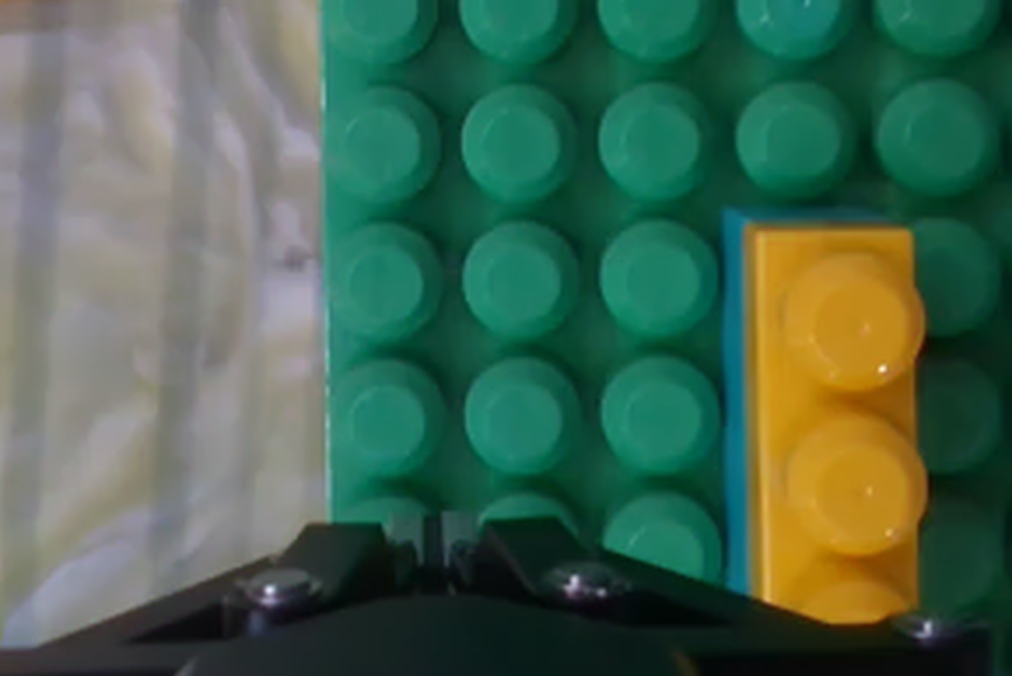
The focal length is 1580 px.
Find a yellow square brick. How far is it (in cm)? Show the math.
Location: (838, 323)
Edge pixels: (750, 425), (911, 421)
Apparent size = √((911 - 750)² + (425 - 421)²) = 161 px
True size ≈ 3.1 cm
Depth = focal length · true size / apparent size = 1580 · 3.1 / 161 = 30.4 cm
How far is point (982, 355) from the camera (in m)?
0.363
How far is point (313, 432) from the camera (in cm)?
41.9
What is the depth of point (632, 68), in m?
0.362
